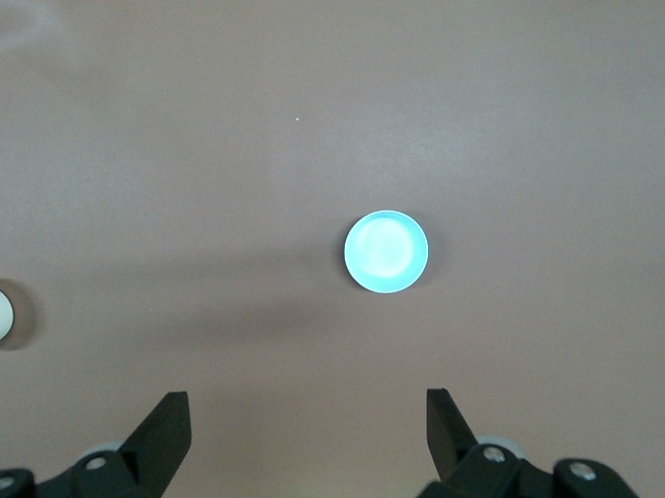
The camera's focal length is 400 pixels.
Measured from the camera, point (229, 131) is 59.8 cm away.
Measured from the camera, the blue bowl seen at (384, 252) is 60.7 cm away.
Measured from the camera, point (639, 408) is 64.3 cm away.
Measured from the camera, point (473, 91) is 58.0 cm away.
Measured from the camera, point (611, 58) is 56.8 cm away.
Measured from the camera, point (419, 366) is 64.2 cm away.
